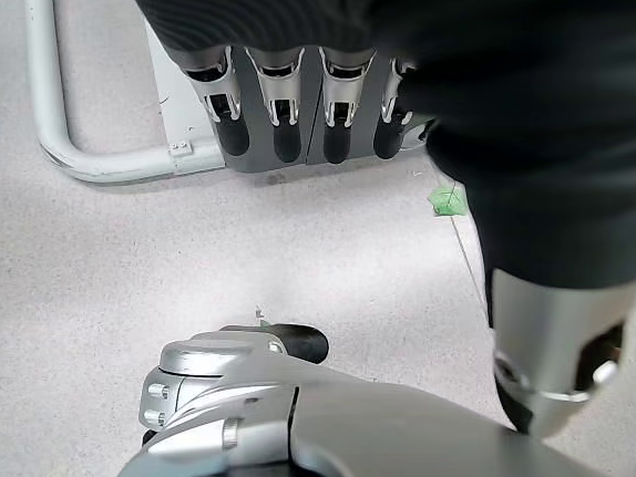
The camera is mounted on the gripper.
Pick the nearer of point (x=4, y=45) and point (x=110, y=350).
point (x=110, y=350)

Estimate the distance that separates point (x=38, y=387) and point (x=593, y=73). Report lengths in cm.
about 67.0 cm

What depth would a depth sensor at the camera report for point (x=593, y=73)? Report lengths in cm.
about 4.8 cm

